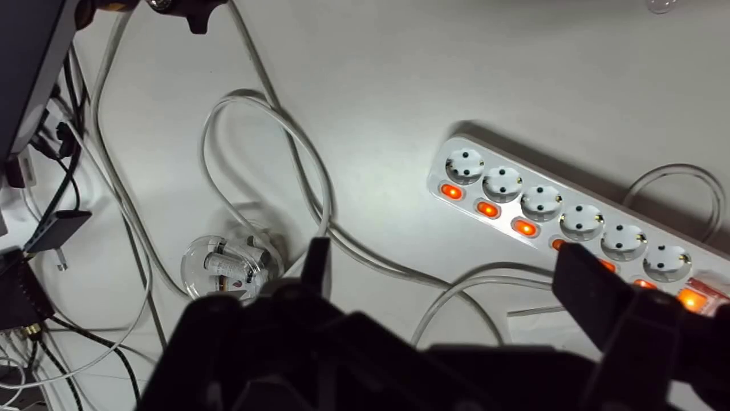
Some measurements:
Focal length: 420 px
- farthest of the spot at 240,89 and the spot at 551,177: The spot at 240,89.
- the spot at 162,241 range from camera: 24.8 in.
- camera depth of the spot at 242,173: 21.9 in.
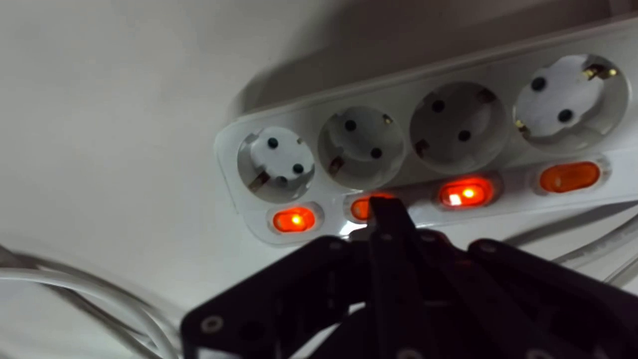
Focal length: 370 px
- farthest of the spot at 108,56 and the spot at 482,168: The spot at 108,56.
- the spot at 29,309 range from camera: 11.3 in.
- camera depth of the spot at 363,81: 7.2 in.
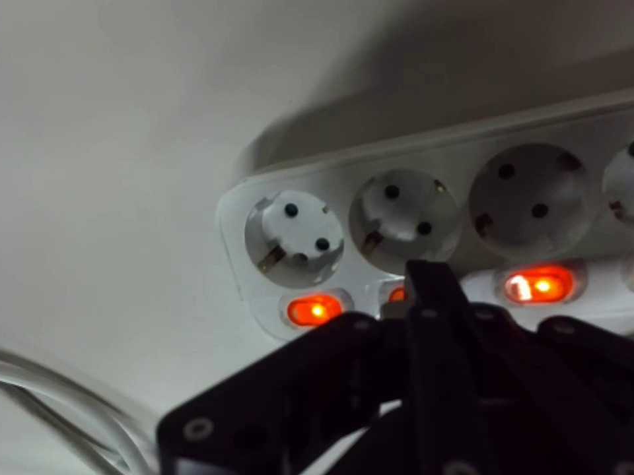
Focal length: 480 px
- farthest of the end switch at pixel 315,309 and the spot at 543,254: The end switch at pixel 315,309.
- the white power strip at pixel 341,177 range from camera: 6.7 in.
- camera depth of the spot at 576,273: 6.5 in.
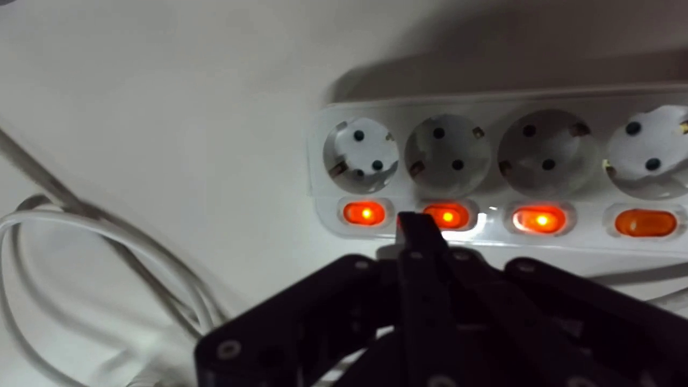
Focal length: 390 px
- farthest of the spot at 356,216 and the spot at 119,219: The spot at 119,219.
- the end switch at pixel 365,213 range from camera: 8.2 in.
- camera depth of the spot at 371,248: 10.2 in.
